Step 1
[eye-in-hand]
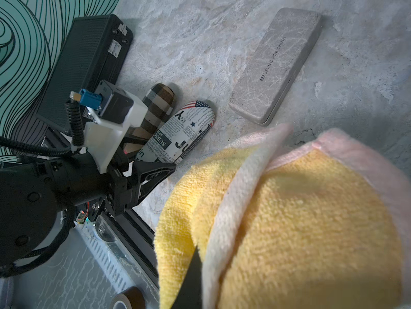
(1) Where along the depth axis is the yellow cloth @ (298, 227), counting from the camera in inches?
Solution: 2.7
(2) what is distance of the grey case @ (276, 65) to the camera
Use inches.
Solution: 9.7
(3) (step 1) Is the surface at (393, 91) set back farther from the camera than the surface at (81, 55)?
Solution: no
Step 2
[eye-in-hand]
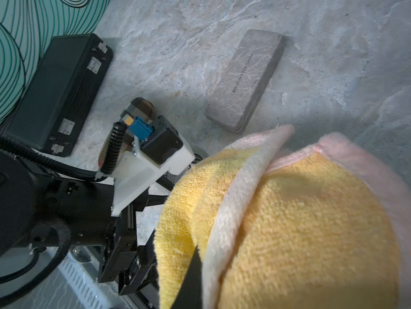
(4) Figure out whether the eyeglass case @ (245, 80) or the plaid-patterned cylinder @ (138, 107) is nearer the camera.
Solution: eyeglass case
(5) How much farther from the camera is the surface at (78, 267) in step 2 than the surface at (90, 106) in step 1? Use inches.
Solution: 6.8
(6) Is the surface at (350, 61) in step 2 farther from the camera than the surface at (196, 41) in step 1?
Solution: no
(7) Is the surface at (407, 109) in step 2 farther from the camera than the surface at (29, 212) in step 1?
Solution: yes
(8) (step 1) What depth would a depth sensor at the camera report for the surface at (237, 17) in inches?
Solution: 13.4
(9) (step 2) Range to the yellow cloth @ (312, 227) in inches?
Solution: 2.7
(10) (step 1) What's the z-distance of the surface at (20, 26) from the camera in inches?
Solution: 19.9
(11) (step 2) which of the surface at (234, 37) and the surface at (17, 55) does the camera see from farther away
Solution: surface at (17, 55)
